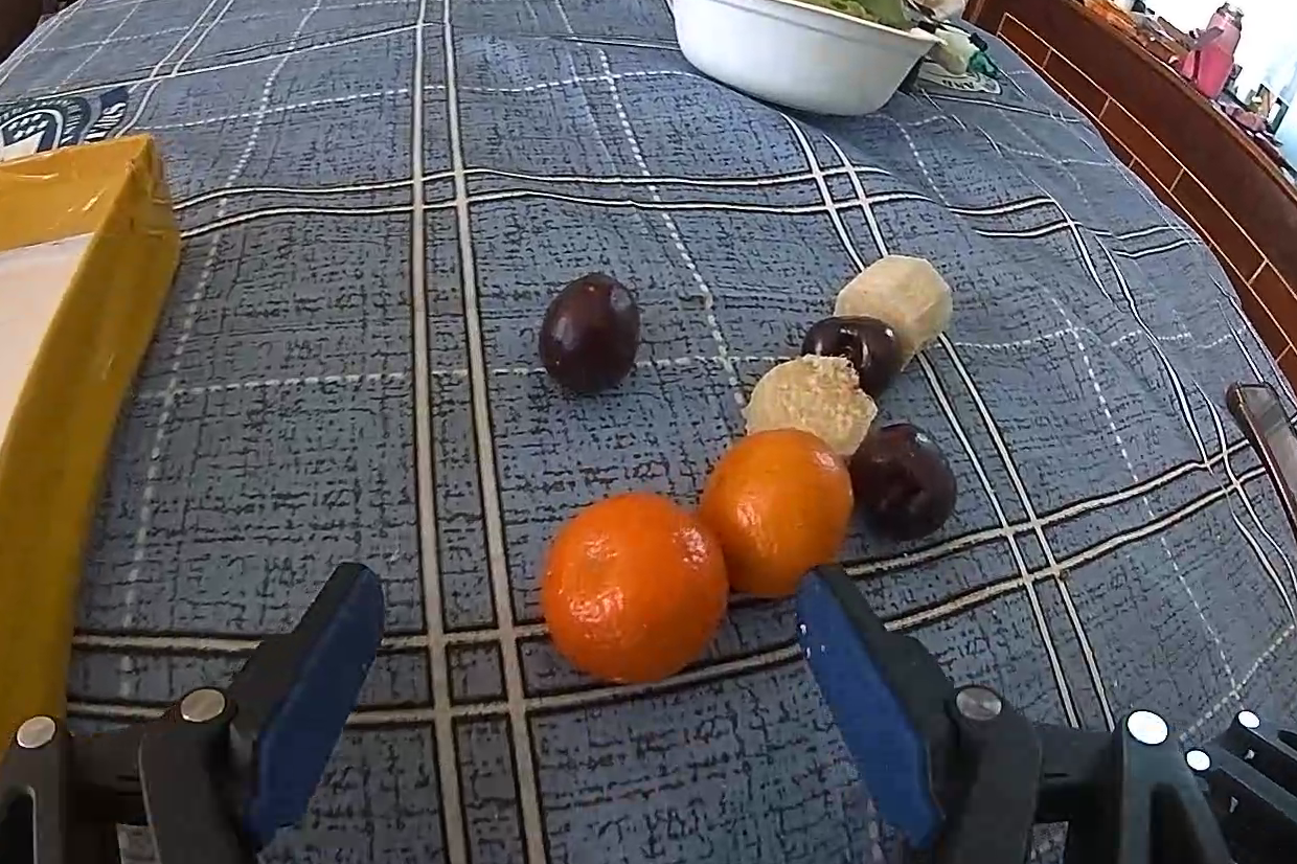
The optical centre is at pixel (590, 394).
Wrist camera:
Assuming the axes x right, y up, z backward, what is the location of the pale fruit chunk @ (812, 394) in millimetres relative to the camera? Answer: [55, 1, -154]
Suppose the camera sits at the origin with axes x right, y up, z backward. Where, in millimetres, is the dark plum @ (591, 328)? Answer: [0, 17, -155]
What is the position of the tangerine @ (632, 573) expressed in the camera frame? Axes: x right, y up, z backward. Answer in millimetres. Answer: [7, -30, -106]
